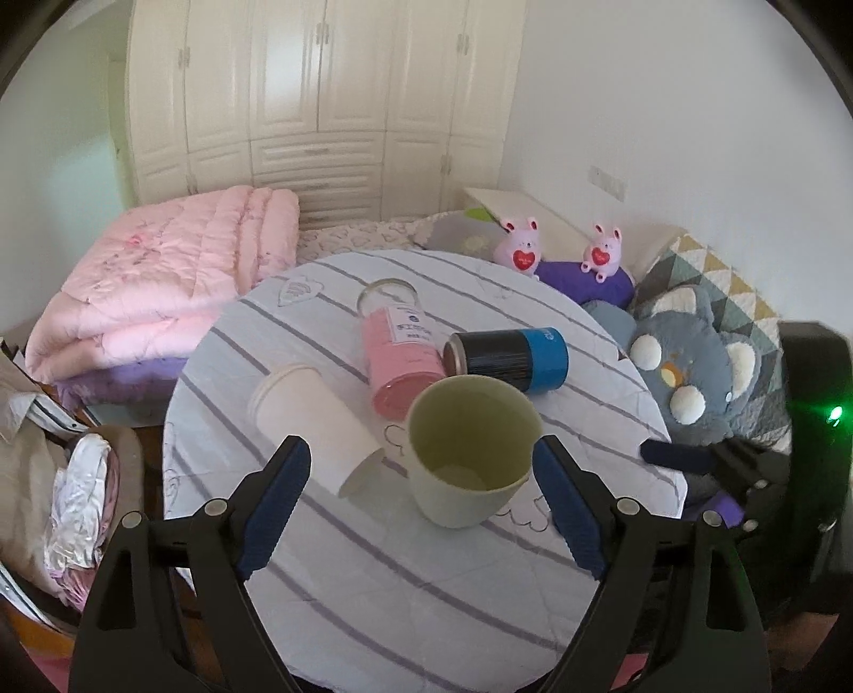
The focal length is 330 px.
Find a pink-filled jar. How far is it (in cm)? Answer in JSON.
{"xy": [404, 362], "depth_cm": 25.7}
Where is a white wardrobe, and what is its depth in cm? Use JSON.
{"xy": [374, 109], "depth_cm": 146.4}
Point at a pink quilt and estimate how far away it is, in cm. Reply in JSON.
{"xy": [149, 289], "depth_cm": 61.8}
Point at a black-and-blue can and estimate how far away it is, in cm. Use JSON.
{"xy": [531, 359], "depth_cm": 28.2}
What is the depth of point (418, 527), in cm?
21.7
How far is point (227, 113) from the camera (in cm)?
120.8
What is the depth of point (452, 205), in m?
2.007
